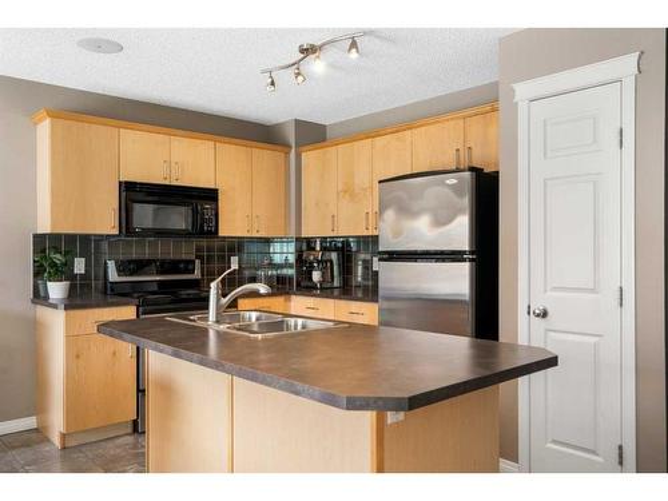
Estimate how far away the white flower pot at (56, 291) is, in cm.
371.3
